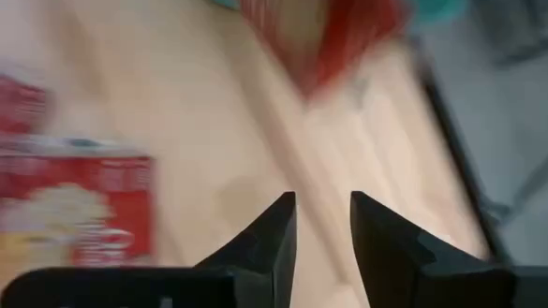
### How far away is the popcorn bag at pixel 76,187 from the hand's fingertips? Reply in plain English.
That's about 20.9 centimeters.

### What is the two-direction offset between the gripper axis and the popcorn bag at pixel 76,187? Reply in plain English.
Go 17.5 centimeters left and 4.9 centimeters down.

